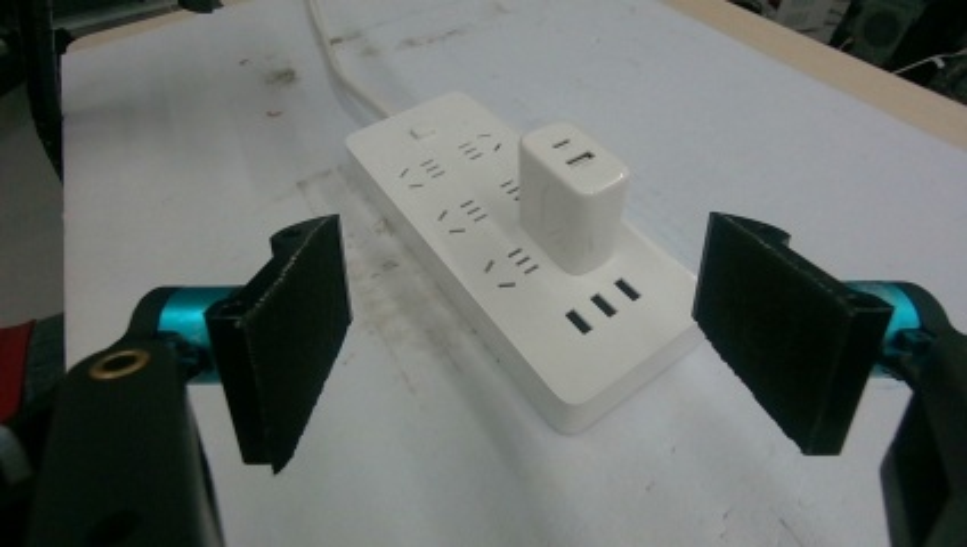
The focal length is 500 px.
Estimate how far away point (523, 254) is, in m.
0.232
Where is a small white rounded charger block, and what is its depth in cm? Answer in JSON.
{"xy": [573, 174], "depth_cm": 19.5}
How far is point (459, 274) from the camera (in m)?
0.227
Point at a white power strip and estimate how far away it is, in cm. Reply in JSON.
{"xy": [589, 331], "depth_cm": 20.3}
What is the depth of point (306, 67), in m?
0.418
